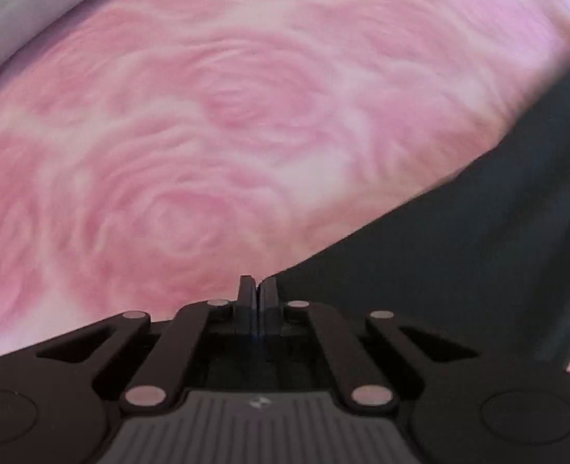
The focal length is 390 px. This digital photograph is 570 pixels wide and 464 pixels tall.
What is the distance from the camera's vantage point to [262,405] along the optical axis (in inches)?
2.54

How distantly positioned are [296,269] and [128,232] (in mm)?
95

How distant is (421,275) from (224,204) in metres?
0.116

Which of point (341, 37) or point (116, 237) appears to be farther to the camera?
point (341, 37)

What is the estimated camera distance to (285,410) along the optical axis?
6.4cm

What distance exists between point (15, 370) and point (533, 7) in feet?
1.646

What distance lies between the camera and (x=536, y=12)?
310 millimetres

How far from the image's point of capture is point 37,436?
0.159ft

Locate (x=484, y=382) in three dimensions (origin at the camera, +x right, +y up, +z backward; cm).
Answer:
(4.0, -3.1, -6.7)

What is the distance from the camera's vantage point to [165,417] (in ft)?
0.196

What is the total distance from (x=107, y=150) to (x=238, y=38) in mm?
128

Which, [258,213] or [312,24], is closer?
[258,213]

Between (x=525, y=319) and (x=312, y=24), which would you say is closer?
(x=525, y=319)

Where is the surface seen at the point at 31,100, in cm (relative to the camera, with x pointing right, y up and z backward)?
(-18.9, 9.5, -23.3)

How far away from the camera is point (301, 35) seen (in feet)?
0.875

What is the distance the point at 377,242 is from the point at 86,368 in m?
0.167

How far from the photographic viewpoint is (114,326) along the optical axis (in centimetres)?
8.8

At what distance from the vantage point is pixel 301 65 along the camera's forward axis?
0.255m

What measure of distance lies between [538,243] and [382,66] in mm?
165

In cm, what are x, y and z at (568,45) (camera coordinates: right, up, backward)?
(30.7, 18.6, -29.4)

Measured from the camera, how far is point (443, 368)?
72mm
